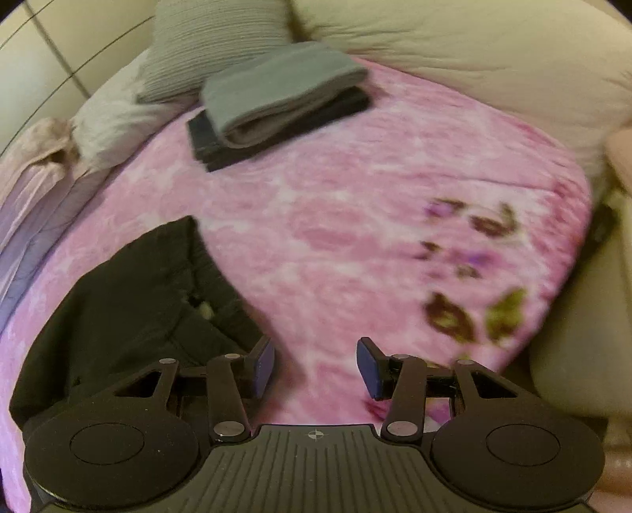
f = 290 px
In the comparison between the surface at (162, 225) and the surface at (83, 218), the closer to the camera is the surface at (162, 225).
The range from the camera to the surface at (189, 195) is 19 inches.
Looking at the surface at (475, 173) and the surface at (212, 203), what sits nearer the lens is the surface at (475, 173).
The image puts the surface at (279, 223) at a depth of 16 inches.
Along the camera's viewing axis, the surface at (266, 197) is 17 inches out.
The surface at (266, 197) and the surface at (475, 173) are 12 inches apart.
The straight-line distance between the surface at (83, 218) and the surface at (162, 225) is 14 inches.
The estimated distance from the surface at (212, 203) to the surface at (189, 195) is 3 inches.
